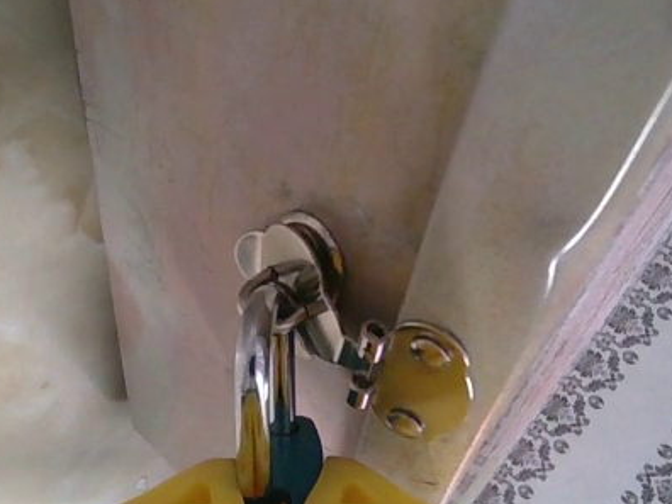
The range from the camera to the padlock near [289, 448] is 0.08 m.
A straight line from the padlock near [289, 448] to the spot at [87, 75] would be 0.07 m long.
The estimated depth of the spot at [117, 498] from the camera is 0.23 m.
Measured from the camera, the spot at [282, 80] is 0.08 m away.
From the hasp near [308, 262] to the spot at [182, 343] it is 0.06 m.
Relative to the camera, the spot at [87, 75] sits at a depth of 0.11 m.
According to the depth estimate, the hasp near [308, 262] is 0.08 m from the camera.
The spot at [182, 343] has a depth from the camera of 0.13 m.
